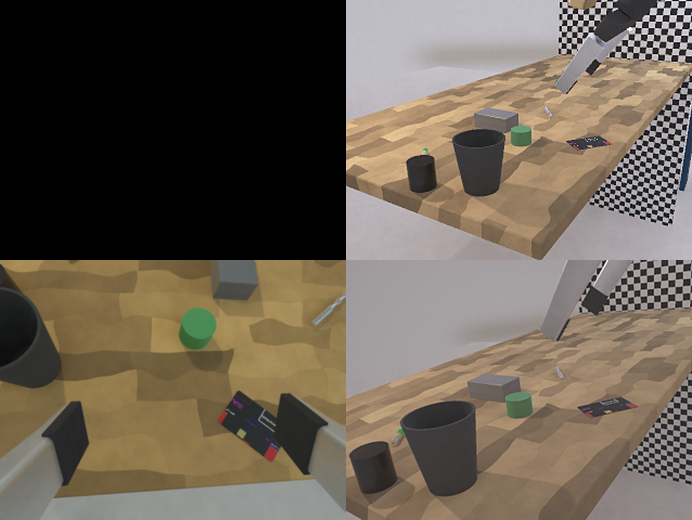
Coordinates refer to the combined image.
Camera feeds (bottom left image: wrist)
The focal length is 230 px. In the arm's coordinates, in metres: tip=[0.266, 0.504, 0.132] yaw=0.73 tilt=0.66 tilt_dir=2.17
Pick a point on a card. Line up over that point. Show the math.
Card: pixel (251, 424)
Going straight down, the gripper lands at: (161, 438)
Gap right in the image ≈ 0.119 m
Gap up in the image ≈ 0.013 m
Image right, in the arm's axes = (cos(yaw), sin(yaw)) = (cos(0.73), sin(0.73)) = (0.745, 0.667)
Image up, in the arm's axes = (-sin(yaw), cos(yaw)) = (-0.667, 0.745)
Move = gap right × image right + gap up × image up = 0.119 × (0.745, 0.667) + 0.013 × (-0.667, 0.745) = (0.080, 0.089) m
Goal = tip + move = (0.266, 0.504) + (0.080, 0.089) = (0.346, 0.593) m
Length of the move = √(0.080² + 0.089²) = 0.120 m
Lined up before moving (within 0.02 m)? 0.120 ≥ 0.02, so no
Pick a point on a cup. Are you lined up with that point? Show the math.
Cup: pixel (19, 340)
Going straight down, the gripper lands at: (161, 438)
Gap right in the image ≈ -0.169 m
Gap up in the image ≈ 0.119 m
Image right, in the arm's axes = (cos(yaw), sin(yaw)) = (cos(0.73), sin(0.73)) = (0.745, 0.667)
Image up, in the arm's axes = (-sin(yaw), cos(yaw)) = (-0.667, 0.745)
Move = gap right × image right + gap up × image up = -0.169 × (0.745, 0.667) + 0.119 × (-0.667, 0.745) = (-0.205, -0.024) m
Goal = tip + move = (0.266, 0.504) + (-0.205, -0.024) = (0.061, 0.480) m
Length of the move = √((-0.205)² + (-0.024)²) = 0.206 m
Lined up (within 0.02 m)? 0.206 ≥ 0.02, so no
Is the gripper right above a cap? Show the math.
Cap: pixel (197, 328)
Going straight down, the gripper lands at: (161, 438)
Gap right in the image ≈ 0.047 m
Gap up in the image ≈ 0.134 m
Image right, in the arm's axes = (cos(yaw), sin(yaw)) = (cos(0.73), sin(0.73)) = (0.745, 0.667)
Image up, in the arm's axes = (-sin(yaw), cos(yaw)) = (-0.667, 0.745)
Move = gap right × image right + gap up × image up = 0.047 × (0.745, 0.667) + 0.134 × (-0.667, 0.745) = (-0.054, 0.131) m
Goal = tip + move = (0.266, 0.504) + (-0.054, 0.131) = (0.212, 0.635) m
Length of the move = √((-0.054)² + 0.131²) = 0.142 m
Lined up (within 0.02 m)? 0.142 ≥ 0.02, so no
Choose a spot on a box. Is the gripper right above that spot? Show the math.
Box: pixel (233, 279)
Going straight down, the gripper lands at: (161, 438)
Gap right in the image ≈ 0.102 m
Gap up in the image ≈ 0.208 m
Image right, in the arm's axes = (cos(yaw), sin(yaw)) = (cos(0.73), sin(0.73)) = (0.745, 0.667)
Image up, in the arm's axes = (-sin(yaw), cos(yaw)) = (-0.667, 0.745)
Move = gap right × image right + gap up × image up = 0.102 × (0.745, 0.667) + 0.208 × (-0.667, 0.745) = (-0.063, 0.223) m
Goal = tip + move = (0.266, 0.504) + (-0.063, 0.223) = (0.203, 0.727) m
Length of the move = √((-0.063)² + 0.223²) = 0.232 m
Lined up (within 0.02 m)? 0.232 ≥ 0.02, so no
